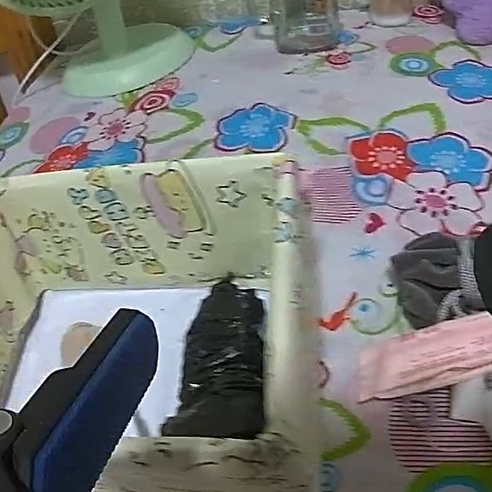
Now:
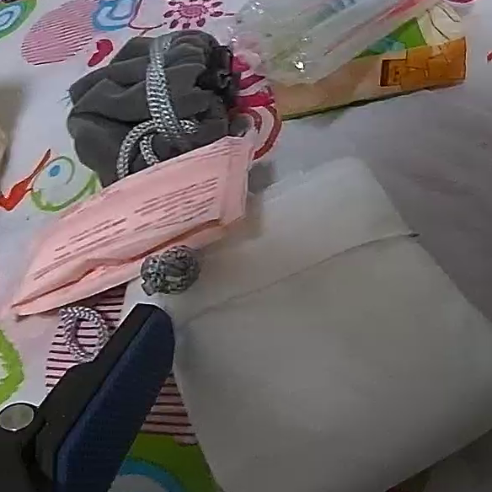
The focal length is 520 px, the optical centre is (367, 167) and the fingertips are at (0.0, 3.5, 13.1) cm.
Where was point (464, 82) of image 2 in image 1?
out of view
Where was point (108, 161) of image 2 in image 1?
[430, 310]
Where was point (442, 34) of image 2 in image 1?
out of view
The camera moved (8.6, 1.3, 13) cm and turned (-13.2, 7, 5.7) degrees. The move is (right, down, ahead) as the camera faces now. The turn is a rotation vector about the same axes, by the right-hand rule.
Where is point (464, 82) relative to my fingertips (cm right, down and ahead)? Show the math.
Same point in image 1: out of view, so can't triangulate
Depth by eye ≈ 19.6 cm
Right of the camera = (x - centre x) * depth / focal length = (464 - 367) * 19.6 / 520 = 3.7 cm
Down from the camera = (y - centre y) * depth / focal length = (82 - 167) * 19.6 / 520 = -3.2 cm
From the fingertips = (right, down, depth) - fingertips = (3.7, -3.2, 19.6) - (0.0, 3.5, 13.1) = (3.7, -6.7, 6.5) cm
Between the fingers? no
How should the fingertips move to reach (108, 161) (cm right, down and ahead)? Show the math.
Same point in image 1: (430, 310)
Lens distortion: too large to triangulate
Depth by eye ≈ 15.0 cm
Right of the camera ≈ -8.2 cm
Down from the camera ≈ -0.2 cm
From the fingertips = (right, down, depth) - fingertips = (-8.2, -0.2, 15.0) - (0.0, 3.5, 13.1) = (-8.2, -3.7, 1.9) cm
Between the fingers? no
